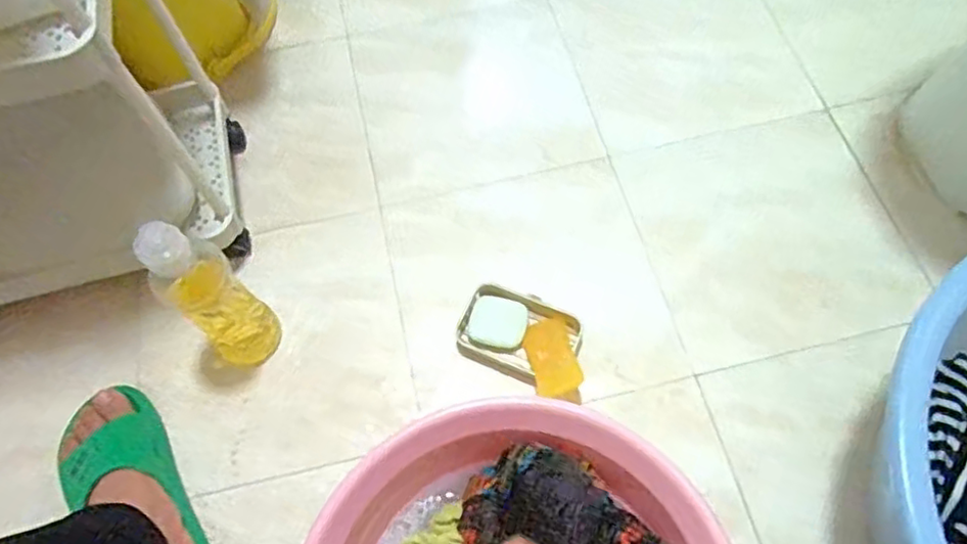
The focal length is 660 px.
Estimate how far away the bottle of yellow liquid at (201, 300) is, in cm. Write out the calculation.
Edge pixels: (141, 226), (271, 356)
Real size ~ 18.2 cm
Size in the image = sqrt((271 - 141)**2 + (356 - 226)**2) = 184 px
Depth = focal length * real size / size in the image = 660 * 18.2 / 184 = 65.3 cm
